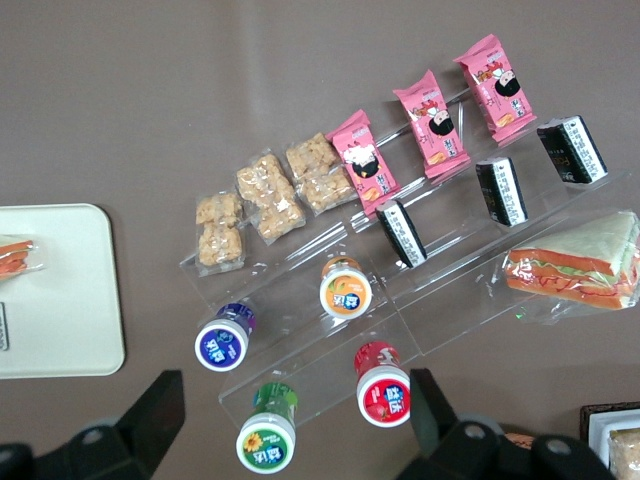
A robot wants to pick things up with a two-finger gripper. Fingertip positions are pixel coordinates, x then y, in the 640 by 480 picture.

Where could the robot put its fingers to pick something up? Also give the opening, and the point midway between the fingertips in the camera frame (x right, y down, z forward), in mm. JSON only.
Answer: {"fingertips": [[380, 243], [419, 223]], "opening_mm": 51, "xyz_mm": [88, -8, 453]}

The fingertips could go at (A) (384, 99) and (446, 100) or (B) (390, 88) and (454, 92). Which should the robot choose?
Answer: A

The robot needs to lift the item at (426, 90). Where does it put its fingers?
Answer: [[401, 148], [457, 119]]

